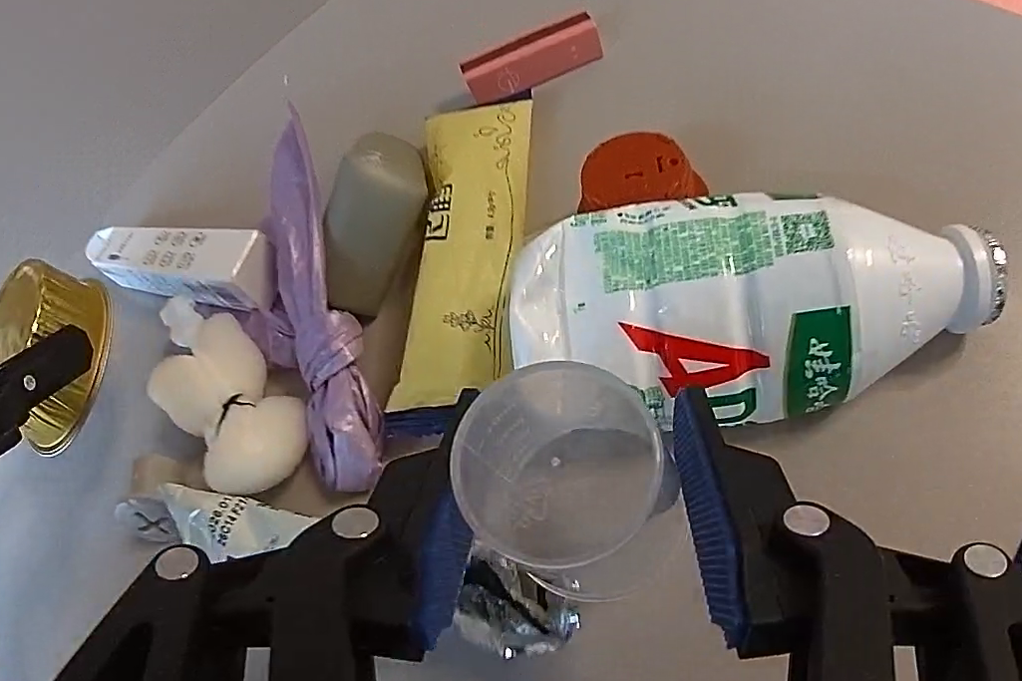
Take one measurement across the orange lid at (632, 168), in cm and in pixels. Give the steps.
Actual size ≈ 3.5 cm
Opposite edges: (579, 176), (690, 161)
Size in pixels = √((690 − 579)² + (176 − 161)²) = 112 px
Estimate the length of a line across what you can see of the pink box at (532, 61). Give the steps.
Actual size ≈ 6.6 cm
Opposite edges: (465, 90), (599, 33)
Size in pixels = √((599 − 465)² + (90 − 33)²) = 146 px
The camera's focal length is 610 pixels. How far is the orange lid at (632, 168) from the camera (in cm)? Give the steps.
Depth = focal length × actual size ÷ size in pixels = 610 × 3.5 ÷ 112 = 19.1 cm
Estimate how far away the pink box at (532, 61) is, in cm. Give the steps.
Depth = focal length × actual size ÷ size in pixels = 610 × 6.6 ÷ 146 = 27.6 cm
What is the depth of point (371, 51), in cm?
34.0
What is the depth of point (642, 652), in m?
0.137
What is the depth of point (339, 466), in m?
0.170
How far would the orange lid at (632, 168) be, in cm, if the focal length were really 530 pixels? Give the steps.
Depth = focal length × actual size ÷ size in pixels = 530 × 3.5 ÷ 112 = 16.6 cm
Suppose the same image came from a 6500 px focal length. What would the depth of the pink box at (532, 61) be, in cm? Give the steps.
Depth = focal length × actual size ÷ size in pixels = 6500 × 6.6 ÷ 146 = 293.8 cm
